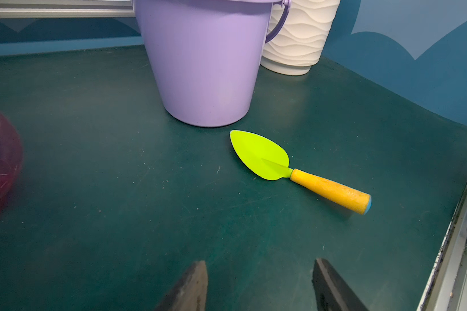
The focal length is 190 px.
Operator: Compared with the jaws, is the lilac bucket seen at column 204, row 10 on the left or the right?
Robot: left
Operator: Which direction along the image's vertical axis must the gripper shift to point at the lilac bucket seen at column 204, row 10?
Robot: up
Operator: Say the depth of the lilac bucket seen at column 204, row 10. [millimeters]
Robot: 195 mm
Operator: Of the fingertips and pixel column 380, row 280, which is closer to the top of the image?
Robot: the fingertips
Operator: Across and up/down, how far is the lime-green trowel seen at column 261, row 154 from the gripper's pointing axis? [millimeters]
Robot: 1 mm right / 42 mm down
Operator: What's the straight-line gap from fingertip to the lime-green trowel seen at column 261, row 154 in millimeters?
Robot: 187 mm
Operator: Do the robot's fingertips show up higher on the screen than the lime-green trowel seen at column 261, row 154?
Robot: no
